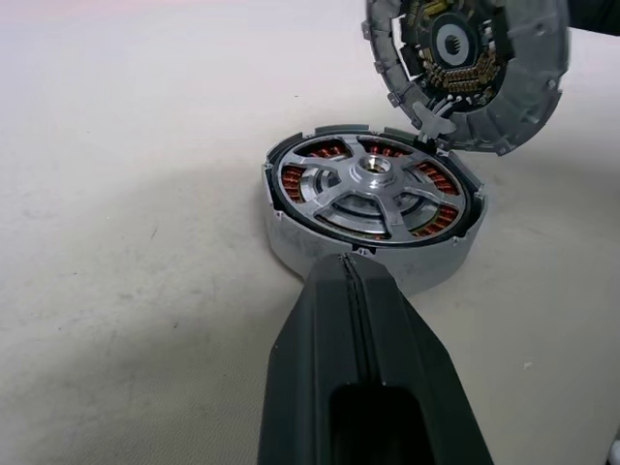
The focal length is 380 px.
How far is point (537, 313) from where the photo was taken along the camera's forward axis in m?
0.136

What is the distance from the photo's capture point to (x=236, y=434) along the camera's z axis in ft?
0.328

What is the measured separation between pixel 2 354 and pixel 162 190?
89 mm

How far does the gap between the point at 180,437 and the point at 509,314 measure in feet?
0.373

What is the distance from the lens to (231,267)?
144mm

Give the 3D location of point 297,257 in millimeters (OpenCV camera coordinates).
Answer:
(-4, 8, 137)

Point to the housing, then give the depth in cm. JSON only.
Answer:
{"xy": [373, 207], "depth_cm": 14.1}

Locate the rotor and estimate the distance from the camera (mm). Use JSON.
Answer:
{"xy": [373, 183], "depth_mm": 146}

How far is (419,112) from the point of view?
0.541 ft

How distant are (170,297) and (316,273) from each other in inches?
2.75

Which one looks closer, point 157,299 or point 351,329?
point 351,329

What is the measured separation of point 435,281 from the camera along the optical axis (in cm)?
14.0

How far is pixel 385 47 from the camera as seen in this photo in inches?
6.38

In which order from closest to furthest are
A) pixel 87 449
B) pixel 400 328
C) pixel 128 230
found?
pixel 400 328 → pixel 87 449 → pixel 128 230

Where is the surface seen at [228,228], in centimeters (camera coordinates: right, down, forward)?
(-3.5, -0.2, 16.1)

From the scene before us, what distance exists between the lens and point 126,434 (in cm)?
9.9

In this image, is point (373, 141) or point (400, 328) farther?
point (373, 141)

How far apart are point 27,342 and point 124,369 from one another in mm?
34

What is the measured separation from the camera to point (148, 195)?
0.175 m
